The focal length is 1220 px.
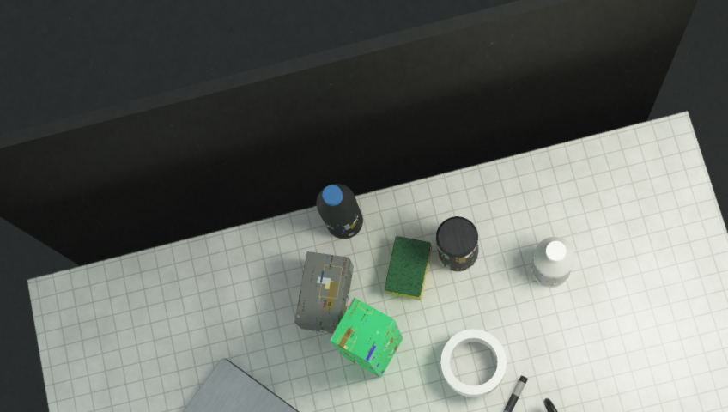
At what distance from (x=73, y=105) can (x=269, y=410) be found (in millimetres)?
1205

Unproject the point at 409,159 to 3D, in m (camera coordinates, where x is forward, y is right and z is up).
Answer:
(2.288, 0.086, 0.088)

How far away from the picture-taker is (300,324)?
194.8 cm

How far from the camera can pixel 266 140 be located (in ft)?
6.55

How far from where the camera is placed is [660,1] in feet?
5.96

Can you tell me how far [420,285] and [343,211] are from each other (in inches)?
7.15

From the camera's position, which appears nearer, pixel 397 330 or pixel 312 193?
pixel 397 330

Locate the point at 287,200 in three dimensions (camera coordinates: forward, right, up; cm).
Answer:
(235.8, -14.9, 1.1)

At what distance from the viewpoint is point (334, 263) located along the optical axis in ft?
6.41

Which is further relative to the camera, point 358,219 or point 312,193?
point 312,193

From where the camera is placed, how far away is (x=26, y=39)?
293.9cm

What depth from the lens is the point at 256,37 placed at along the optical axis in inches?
113.54

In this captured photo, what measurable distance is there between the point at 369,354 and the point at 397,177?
0.66m

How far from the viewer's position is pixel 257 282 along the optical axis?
2034 millimetres

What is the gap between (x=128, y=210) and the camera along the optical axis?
7.163 ft

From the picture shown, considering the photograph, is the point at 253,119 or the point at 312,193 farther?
the point at 312,193

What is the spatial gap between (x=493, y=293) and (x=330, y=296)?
27.1 centimetres
